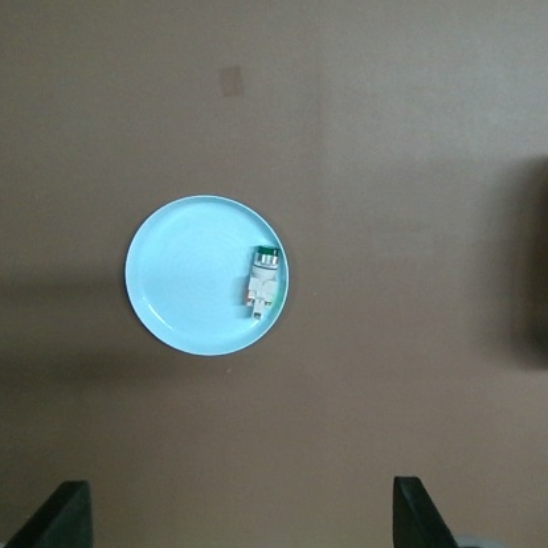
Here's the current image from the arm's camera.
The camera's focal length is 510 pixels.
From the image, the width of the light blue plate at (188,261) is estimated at 18.5 centimetres.
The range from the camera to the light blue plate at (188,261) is 59.2 centimetres.
